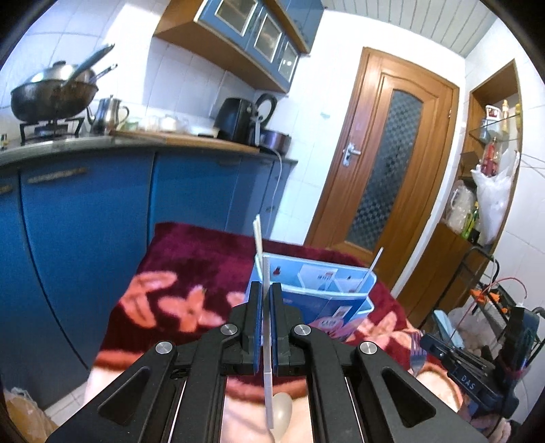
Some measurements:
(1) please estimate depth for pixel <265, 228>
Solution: Approximately 64.1 in.
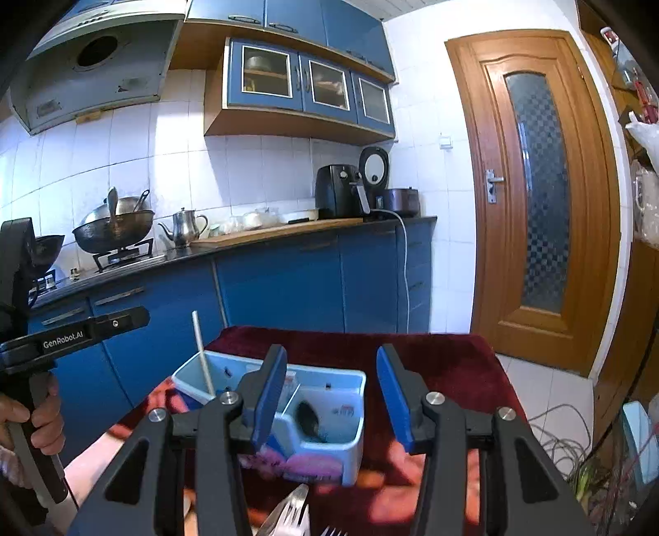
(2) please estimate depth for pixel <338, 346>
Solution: Approximately 18.8 in.
